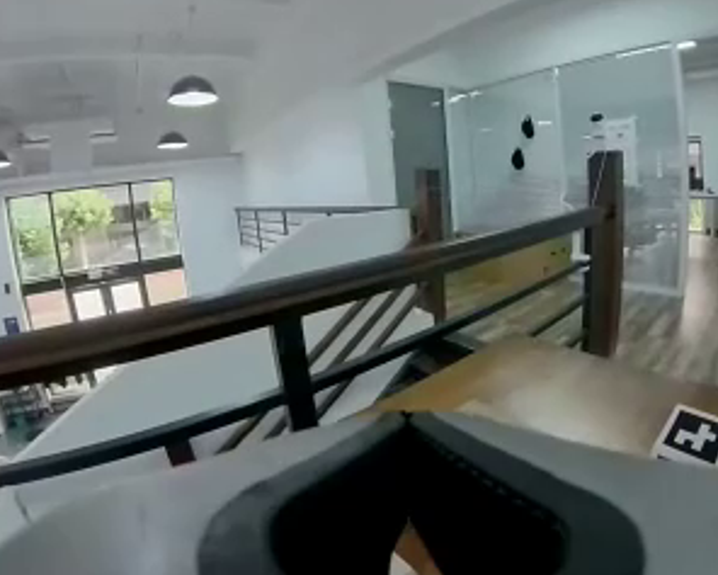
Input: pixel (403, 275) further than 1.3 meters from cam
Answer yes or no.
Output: no
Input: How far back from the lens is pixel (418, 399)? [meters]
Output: 0.790 meters
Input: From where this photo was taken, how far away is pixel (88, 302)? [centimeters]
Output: 647.4 centimeters
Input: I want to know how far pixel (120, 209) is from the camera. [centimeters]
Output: 624.9 centimeters
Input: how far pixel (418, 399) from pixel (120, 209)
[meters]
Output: 7.339 meters
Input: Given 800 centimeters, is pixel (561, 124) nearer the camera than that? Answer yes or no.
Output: yes
